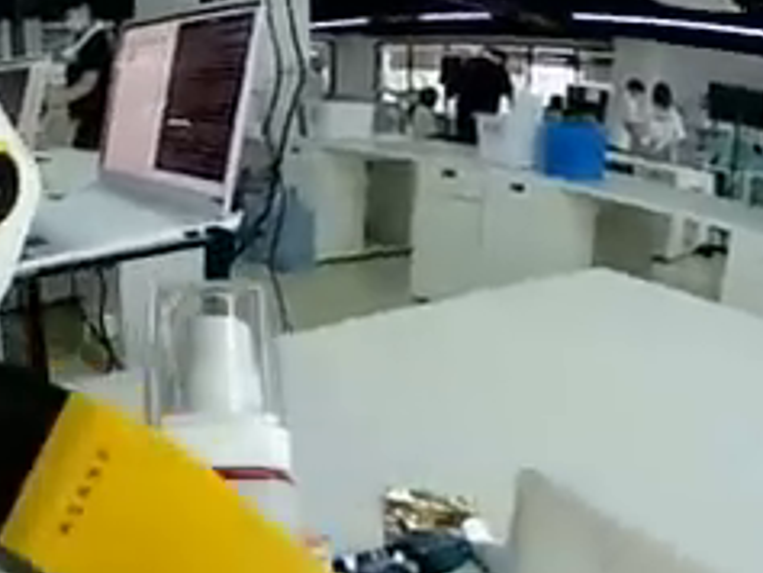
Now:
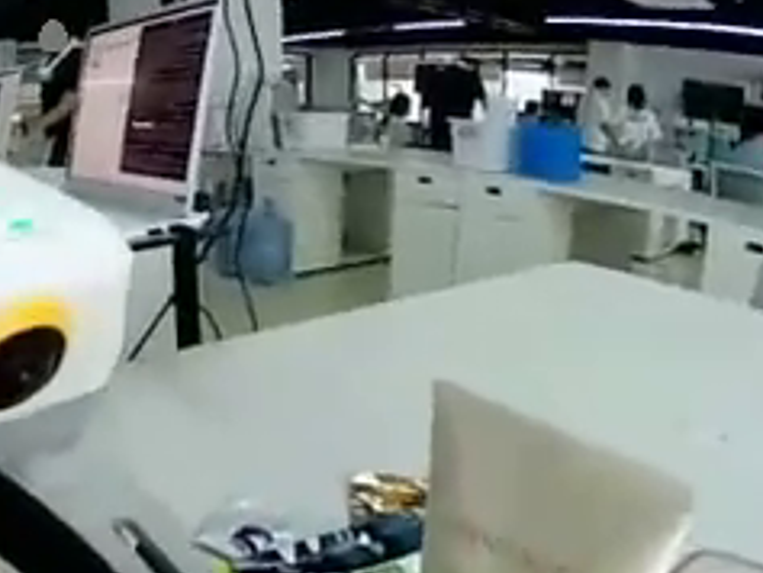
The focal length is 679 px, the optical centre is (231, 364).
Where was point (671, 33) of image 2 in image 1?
[698, 34]
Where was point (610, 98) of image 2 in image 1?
[637, 97]
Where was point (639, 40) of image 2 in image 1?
[665, 39]
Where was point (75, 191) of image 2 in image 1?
[108, 184]
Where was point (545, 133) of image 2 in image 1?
[570, 130]
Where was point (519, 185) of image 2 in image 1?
[544, 182]
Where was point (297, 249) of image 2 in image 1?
[320, 237]
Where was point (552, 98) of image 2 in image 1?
[576, 94]
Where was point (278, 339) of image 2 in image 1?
[311, 343]
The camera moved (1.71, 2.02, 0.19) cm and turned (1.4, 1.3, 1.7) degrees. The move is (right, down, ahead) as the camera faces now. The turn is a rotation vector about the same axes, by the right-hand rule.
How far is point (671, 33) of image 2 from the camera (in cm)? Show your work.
Same point in image 1: (698, 34)
Lens distortion: too large to triangulate
Depth: about 439.8 cm
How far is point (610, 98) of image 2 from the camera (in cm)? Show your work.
Same point in image 1: (637, 97)
Lens distortion: too large to triangulate
Depth: about 471.3 cm
